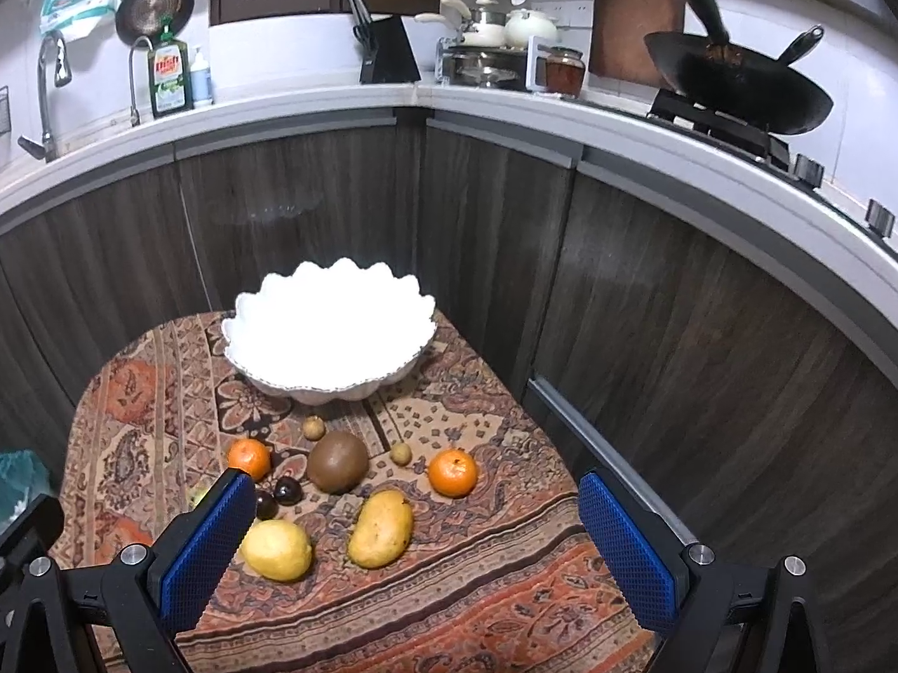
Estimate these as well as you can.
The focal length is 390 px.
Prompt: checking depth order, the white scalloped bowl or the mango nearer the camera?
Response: mango

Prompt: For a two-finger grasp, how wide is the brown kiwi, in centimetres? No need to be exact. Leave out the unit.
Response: 6

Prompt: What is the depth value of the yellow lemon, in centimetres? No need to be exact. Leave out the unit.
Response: 28

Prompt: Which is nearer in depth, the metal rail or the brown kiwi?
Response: brown kiwi

